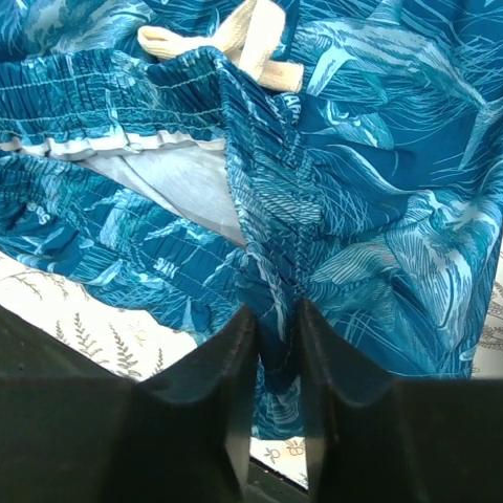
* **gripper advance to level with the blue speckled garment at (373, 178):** 7.3 cm
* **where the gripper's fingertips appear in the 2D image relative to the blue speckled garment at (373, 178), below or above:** below
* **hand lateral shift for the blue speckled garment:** 4.4 cm to the right
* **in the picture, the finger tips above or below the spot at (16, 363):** above
